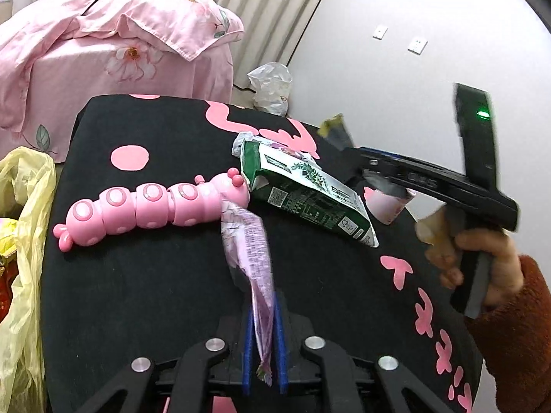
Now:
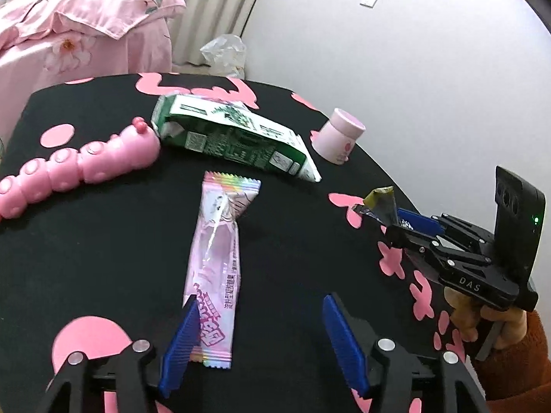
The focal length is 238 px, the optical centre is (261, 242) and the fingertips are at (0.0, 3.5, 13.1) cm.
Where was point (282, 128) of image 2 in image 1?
[348, 189]
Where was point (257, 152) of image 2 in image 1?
[329, 214]
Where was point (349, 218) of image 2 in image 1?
[395, 280]
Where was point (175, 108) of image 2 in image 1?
[263, 161]
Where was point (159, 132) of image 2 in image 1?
[250, 186]
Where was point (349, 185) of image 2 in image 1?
[397, 248]
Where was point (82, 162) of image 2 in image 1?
[174, 204]
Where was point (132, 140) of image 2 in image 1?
[226, 191]
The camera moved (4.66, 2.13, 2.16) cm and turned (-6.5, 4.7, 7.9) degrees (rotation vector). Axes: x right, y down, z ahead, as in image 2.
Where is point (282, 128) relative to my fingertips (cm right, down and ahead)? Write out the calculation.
Same point in image 1: (348, 189)
Lens distortion: too large to triangulate
Depth by eye ≈ 23.6 cm
Right of the camera ≈ 2.3 cm
Down from the camera ≈ -12.4 cm
From the fingertips = (right, down, depth) − fingertips = (2.3, -12.4, 23.6) − (0.0, 3.5, 13.1) = (2.3, -15.9, 10.5) cm
Between the fingers? no
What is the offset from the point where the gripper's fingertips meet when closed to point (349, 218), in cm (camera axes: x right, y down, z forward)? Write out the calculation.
Same point in image 1: (395, 280)
Lens distortion: too large to triangulate
Depth by eye ≈ 24.0 cm
Right of the camera ≈ 9.4 cm
Down from the camera ≈ -2.6 cm
From the fingertips = (right, down, depth) − fingertips = (9.4, -2.6, 24.0) − (0.0, 3.5, 13.1) = (9.4, -6.1, 10.9) cm
Between the fingers? no
